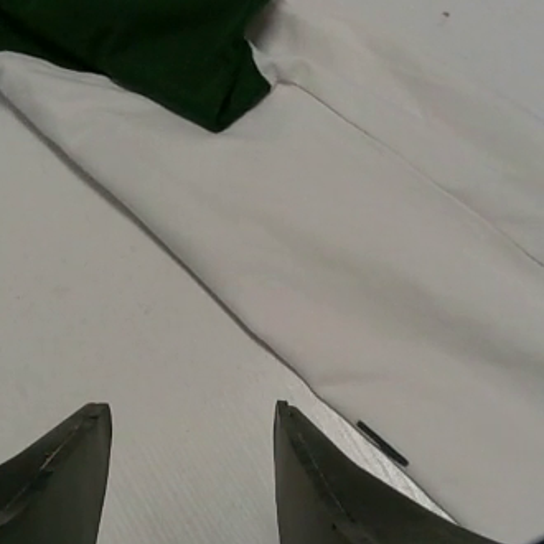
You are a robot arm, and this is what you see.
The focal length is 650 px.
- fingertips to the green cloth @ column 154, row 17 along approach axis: 0.315 m
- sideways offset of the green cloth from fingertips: Left by 0.034 m
